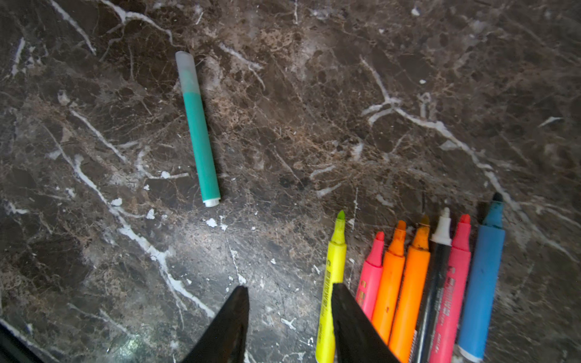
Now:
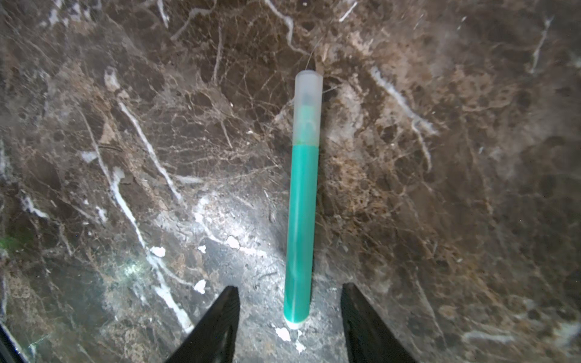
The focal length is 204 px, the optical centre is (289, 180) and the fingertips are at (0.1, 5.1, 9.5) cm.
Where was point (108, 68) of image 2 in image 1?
[59, 91]
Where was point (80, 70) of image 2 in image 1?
[39, 98]
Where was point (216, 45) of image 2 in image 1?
[129, 57]
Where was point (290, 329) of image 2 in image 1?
[215, 217]
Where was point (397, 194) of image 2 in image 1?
[252, 108]
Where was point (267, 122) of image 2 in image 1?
[169, 92]
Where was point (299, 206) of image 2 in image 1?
[194, 129]
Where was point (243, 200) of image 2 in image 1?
[166, 145]
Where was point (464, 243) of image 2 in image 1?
[294, 122]
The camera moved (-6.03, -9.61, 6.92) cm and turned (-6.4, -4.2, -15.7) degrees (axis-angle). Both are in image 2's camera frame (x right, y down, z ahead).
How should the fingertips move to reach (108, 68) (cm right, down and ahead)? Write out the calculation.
Same point in image 1: (59, 91)
Lens distortion: small
Without the rotation = (59, 91) rotated by (6.4, 4.2, 15.7) degrees = (110, 12)
Parallax in y = 12 - 68 = -56 px
Pixels from centre = 12 - 180 = -168 px
Depth = (focal length * move down - pixels from centre * move ahead) / parallax = (204 * (-9.61) - (-168) * 6.92) / (-56) = (-1960.44 - (-1162.56)) / (-56) = -797.88 / (-56) = 14.2 cm
Right of the camera ~ -12.7 cm
Down from the camera ~ -7.2 cm
Offset = (right, down, depth) - fingertips = (-12.7, -7.2, 14.2) - (0.1, 5.1, 9.5) = (-12.8, -12.3, 4.7) cm
If I closed now, would that point be between the fingertips? no
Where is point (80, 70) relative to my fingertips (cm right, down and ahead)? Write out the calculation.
Same point in image 1: (39, 98)
Lens distortion: small
Without the rotation = (39, 98) rotated by (6.4, 4.2, 15.7) degrees = (91, 15)
Parallax in y = 15 - 70 = -55 px
Pixels from centre = 15 - 180 = -165 px
Depth = (focal length * move down - pixels from centre * move ahead) / parallax = (204 * (-9.61) - (-165) * 6.92) / (-55) = (-1960.44 - (-1141.8)) / (-55) = -818.64 / (-55) = 14.9 cm
Right of the camera ~ -15.3 cm
Down from the camera ~ -7.5 cm
Offset = (right, down, depth) - fingertips = (-15.3, -7.5, 14.9) - (0.1, 5.1, 9.5) = (-15.4, -12.6, 5.4) cm
If I closed now, would that point be between the fingertips? no
